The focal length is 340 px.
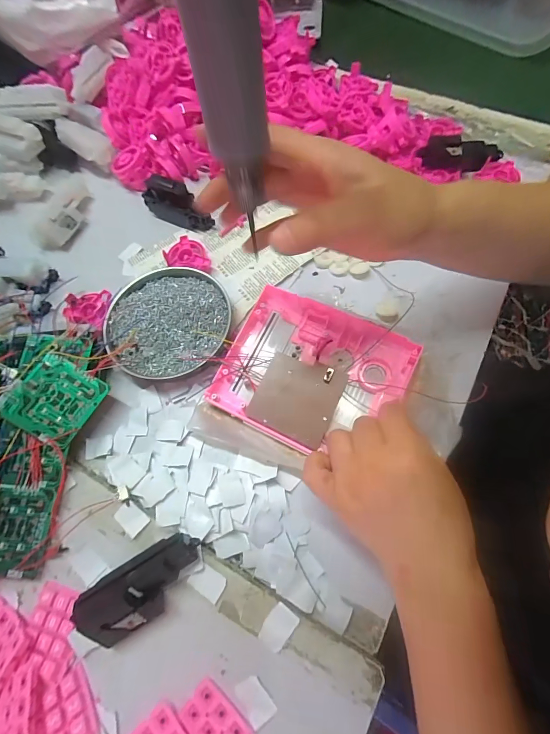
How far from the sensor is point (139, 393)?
0.366 metres

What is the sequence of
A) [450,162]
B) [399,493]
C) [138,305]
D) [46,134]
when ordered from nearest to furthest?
[399,493], [138,305], [450,162], [46,134]

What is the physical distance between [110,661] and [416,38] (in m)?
0.920

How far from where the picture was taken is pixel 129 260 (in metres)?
0.429

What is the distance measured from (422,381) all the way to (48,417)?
35.0cm

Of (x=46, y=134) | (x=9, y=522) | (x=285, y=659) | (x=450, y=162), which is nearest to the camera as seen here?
(x=285, y=659)

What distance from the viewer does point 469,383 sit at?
34.5 centimetres

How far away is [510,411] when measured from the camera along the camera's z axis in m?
0.396

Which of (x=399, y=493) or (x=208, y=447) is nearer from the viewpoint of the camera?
(x=399, y=493)

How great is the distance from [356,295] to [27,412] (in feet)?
1.168

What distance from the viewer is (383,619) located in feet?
0.928

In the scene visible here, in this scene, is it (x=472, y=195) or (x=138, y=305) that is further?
(x=138, y=305)

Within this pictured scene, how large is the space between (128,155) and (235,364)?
355mm

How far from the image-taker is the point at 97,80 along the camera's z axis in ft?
1.668

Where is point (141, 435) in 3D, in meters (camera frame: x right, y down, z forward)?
(-0.135, 0.070, 0.348)

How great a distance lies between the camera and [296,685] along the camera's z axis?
259mm

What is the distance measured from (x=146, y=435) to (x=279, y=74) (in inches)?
19.43

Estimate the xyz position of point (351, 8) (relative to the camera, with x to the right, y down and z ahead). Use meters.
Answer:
(0.135, -0.630, 0.604)

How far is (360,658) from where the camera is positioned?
26.2cm

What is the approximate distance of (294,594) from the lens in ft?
0.953

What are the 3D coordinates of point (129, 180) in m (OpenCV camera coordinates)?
(-0.196, -0.252, 0.463)

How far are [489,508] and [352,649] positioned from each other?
20.3 cm

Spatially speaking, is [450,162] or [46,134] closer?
[450,162]
